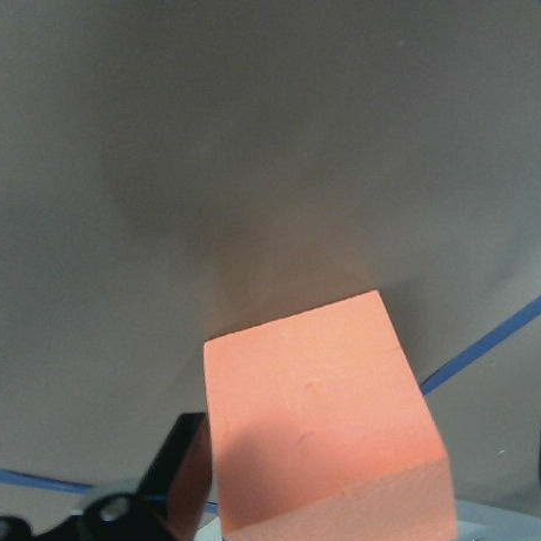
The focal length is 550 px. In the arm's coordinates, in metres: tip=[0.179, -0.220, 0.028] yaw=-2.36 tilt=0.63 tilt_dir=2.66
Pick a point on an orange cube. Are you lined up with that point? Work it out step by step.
Orange cube: pixel (332, 459)
Where the gripper would land if it went straight down: (375, 413)
Offset right in the picture: about -0.016 m
Offset up in the picture: about 0.004 m
Picture right, in the arm's axes = (cos(yaw), sin(yaw)) = (cos(-2.36), sin(-2.36)) = (-0.710, -0.704)
Picture up, in the arm's axes = (-sin(yaw), cos(yaw)) = (0.704, -0.710)
Move = offset right * picture right + offset up * picture up = -0.016 * (-0.710, -0.704) + 0.004 * (0.704, -0.710) = (0.014, 0.008) m
Goal = tip + move = (0.179, -0.220) + (0.014, 0.008) = (0.193, -0.212) m
Distance to move = sqrt(0.014^2 + 0.008^2) = 0.016 m
Lined up (within 0.02 m)? 0.016 < 0.02, so yes
